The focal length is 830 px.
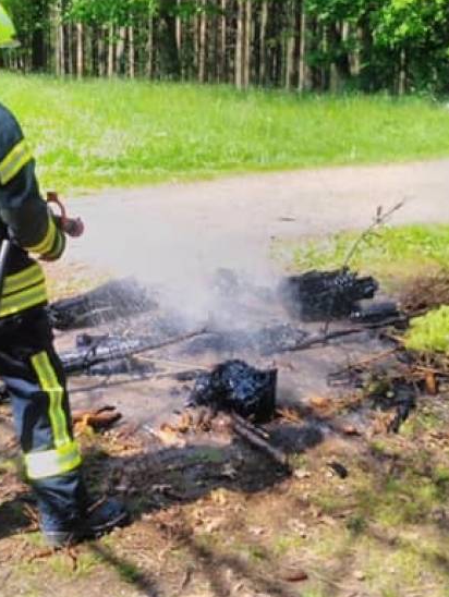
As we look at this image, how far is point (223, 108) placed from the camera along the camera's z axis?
45.7 feet

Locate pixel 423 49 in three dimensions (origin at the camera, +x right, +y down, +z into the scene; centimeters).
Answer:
(504, -633, 2104)

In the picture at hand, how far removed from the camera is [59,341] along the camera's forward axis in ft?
16.4

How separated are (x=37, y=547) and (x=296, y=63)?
29918mm

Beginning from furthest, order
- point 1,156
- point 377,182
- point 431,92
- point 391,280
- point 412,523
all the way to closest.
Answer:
point 431,92 → point 377,182 → point 391,280 → point 412,523 → point 1,156

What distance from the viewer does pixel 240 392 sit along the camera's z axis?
13.2ft

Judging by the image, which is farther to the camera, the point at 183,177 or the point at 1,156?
the point at 183,177

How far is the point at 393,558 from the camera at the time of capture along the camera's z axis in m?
3.10

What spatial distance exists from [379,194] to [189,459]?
20.2 feet

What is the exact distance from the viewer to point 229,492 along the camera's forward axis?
138 inches

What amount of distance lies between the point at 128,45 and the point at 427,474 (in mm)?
32983

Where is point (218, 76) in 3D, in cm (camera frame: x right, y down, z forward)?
(-25, -986, 3631)

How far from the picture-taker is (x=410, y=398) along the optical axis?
435 cm

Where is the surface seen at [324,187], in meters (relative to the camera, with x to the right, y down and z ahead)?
(1.14, -1.27, 9.56)

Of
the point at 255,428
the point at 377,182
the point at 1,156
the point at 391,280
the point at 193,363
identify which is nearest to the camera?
the point at 1,156

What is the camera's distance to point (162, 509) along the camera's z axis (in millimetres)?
3401

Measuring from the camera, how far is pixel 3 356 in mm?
3027

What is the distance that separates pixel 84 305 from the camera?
534 cm

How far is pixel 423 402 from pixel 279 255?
2630mm

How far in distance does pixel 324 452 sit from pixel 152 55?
31.1m

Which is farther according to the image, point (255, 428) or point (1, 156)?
point (255, 428)

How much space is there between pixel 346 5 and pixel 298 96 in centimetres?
511
